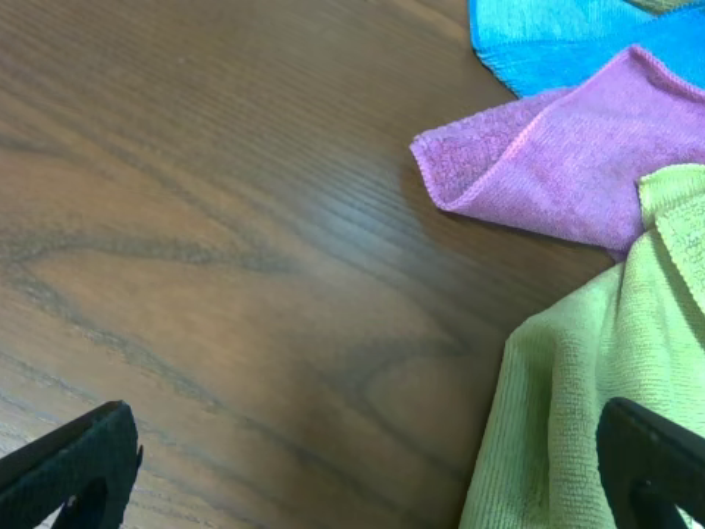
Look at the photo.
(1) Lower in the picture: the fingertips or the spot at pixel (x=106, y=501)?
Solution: The spot at pixel (x=106, y=501)
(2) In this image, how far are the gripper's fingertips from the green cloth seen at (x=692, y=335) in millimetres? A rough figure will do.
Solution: 167mm
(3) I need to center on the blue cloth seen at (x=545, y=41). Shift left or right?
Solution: Right
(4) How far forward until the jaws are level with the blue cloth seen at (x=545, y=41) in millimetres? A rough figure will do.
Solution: 255mm
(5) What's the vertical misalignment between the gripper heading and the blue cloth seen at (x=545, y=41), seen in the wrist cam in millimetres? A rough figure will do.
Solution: 74mm up
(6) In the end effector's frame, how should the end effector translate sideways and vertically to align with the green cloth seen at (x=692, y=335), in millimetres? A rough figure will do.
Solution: 135mm right; 36mm down
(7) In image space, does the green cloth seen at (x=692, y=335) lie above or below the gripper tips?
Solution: Above
